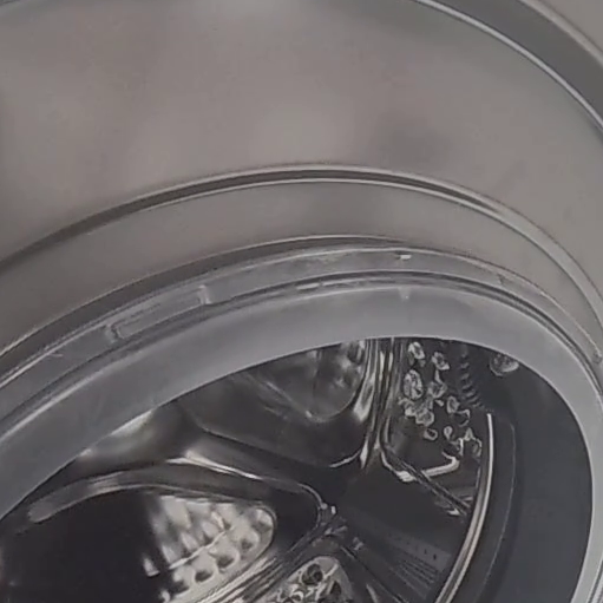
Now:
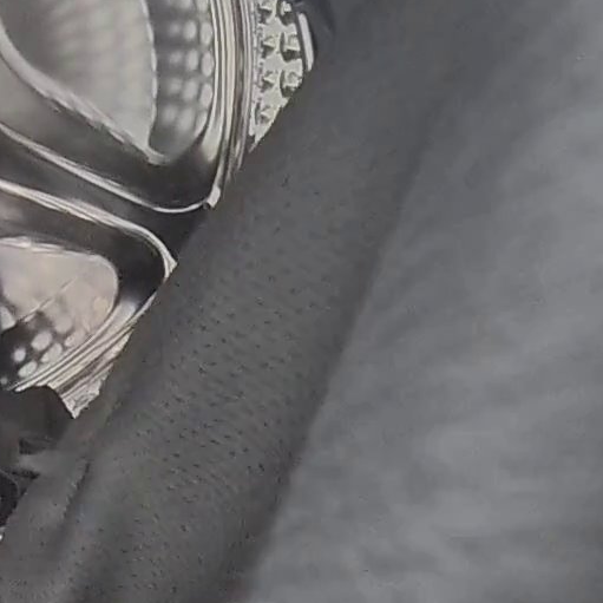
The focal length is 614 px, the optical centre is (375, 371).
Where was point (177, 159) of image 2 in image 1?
[334, 419]
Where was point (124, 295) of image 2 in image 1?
[278, 538]
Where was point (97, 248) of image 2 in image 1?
[259, 502]
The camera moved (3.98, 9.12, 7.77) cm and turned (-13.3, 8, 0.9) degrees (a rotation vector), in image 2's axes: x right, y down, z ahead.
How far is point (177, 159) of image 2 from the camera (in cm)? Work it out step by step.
Same point in image 1: (334, 419)
Lens distortion: too large to triangulate
Estimated depth ≈ 47.1 cm
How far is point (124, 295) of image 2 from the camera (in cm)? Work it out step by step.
Same point in image 1: (278, 538)
Lens distortion: too large to triangulate
Estimated depth ≈ 49.3 cm
